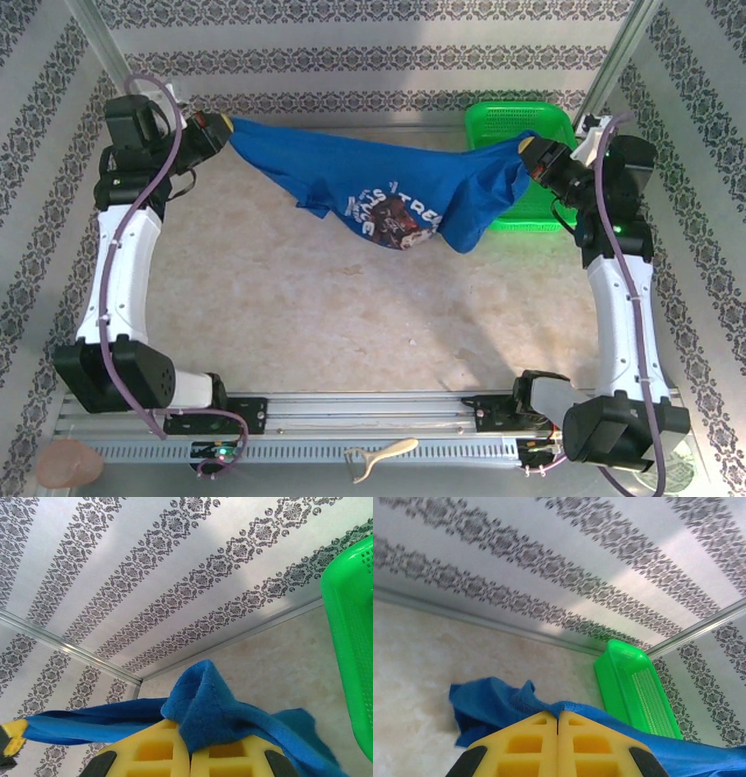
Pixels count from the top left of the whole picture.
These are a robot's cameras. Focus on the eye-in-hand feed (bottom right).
- camera-to-basket at (635,689) distance (millimetres): 848
- camera-to-surface at (643,719) distance (millimetres): 791
- camera-to-surface at (553,732) distance (millimetres): 72
- camera-to-surface at (743,688) distance (millimetres): 716
- camera-to-surface at (432,520) distance (millimetres): 375
- camera-to-surface at (555,646) distance (millimetres): 701
- the surface at (683,587) observed depth (millimetres): 647
- the surface at (555,646) distance from the basket at (635,689) (millimetres): 370
